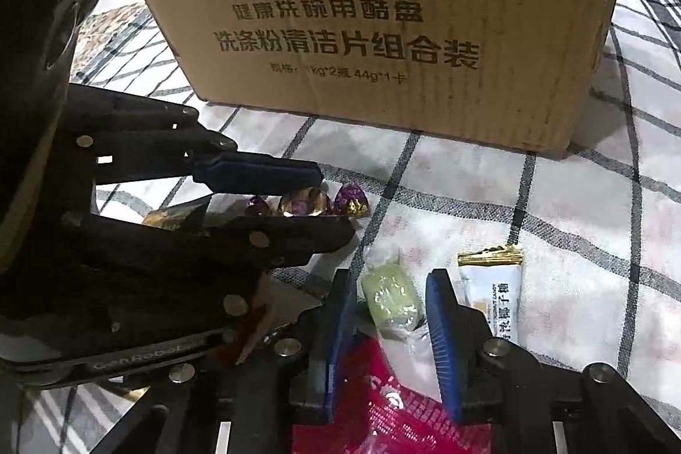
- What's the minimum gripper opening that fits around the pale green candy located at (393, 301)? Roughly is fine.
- Around 2 cm.
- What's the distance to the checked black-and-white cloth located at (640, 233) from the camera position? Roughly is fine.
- Around 13 cm.
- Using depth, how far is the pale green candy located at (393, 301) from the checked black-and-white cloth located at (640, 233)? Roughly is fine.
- Around 12 cm.
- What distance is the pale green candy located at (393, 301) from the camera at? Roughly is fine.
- Around 13 cm.
